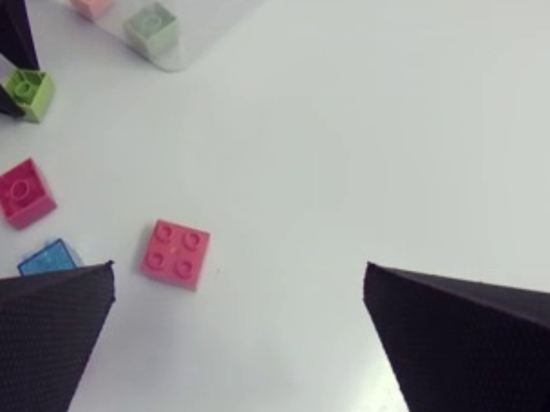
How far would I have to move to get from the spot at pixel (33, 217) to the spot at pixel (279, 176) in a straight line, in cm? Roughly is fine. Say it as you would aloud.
sixteen centimetres
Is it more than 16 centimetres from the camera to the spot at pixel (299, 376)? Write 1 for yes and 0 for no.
1
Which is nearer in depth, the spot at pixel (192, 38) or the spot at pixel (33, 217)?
the spot at pixel (33, 217)
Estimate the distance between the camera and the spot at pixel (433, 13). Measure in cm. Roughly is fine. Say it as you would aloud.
thirty-five centimetres
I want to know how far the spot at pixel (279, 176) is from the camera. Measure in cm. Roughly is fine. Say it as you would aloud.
twenty-seven centimetres
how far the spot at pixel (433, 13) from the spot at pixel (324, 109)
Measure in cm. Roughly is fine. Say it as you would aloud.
eighteen centimetres
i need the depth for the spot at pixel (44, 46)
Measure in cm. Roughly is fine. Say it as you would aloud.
twenty-eight centimetres
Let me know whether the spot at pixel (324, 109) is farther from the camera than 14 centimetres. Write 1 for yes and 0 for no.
1
